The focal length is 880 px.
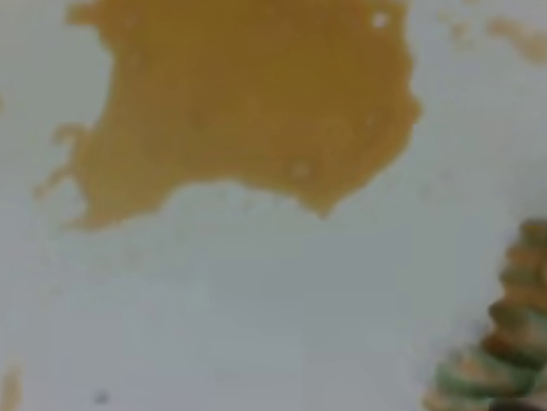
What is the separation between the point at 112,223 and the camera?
32.5 cm

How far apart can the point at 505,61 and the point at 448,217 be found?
58mm

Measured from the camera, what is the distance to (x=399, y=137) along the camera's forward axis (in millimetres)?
318

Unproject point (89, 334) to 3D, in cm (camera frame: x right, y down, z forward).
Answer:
(-6.8, 4.7, 32.1)

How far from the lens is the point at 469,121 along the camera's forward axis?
1.039ft

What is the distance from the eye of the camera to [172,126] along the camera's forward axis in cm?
32.9

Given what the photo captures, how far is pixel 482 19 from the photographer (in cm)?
32.4

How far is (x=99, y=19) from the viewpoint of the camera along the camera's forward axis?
1.111ft

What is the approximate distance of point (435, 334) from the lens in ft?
1.002

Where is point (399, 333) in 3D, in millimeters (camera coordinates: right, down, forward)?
(43, 44, 307)

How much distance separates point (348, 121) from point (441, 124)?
0.105 feet

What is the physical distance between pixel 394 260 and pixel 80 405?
125 mm

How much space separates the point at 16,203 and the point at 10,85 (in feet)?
0.153

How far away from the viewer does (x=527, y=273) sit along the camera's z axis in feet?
0.993

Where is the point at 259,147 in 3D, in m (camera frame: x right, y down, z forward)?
(-0.005, -0.021, 0.324)

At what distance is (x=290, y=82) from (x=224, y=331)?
0.307 ft

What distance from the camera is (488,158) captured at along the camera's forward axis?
31.3cm
